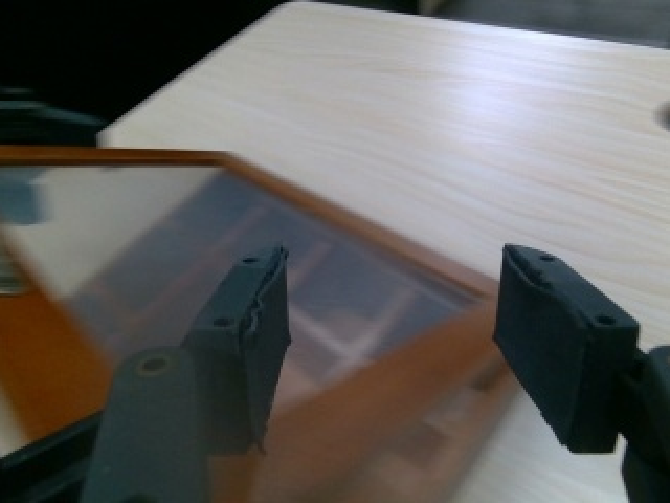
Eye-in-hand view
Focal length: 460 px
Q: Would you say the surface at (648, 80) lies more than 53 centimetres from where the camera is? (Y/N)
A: N.
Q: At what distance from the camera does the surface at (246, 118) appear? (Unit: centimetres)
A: ~49.8 centimetres.
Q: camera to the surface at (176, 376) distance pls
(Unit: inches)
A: ~2.7 inches.
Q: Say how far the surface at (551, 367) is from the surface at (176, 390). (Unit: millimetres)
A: ~65 millimetres.
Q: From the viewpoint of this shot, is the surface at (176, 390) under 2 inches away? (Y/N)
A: N.
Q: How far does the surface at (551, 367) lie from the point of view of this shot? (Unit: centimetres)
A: ~8.3 centimetres.
